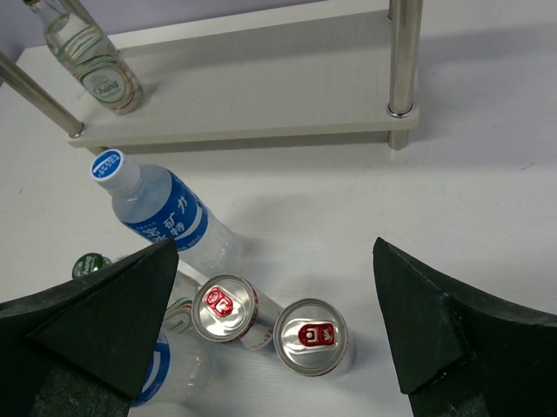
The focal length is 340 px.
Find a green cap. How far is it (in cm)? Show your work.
Pixel: (90, 262)
Edges: (72, 270), (102, 256)
Apparent size = sqrt((102 - 72)^2 + (270 - 256)^2) = 33 px
Actual size ≈ 2.5 cm
Depth = focal length * actual size / apparent size = 340 * 2.5 / 33 = 25.8 cm
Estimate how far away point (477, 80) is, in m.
0.46
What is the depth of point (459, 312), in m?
0.07
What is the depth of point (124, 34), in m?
0.72
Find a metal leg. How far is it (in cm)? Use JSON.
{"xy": [405, 12], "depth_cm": 28.0}
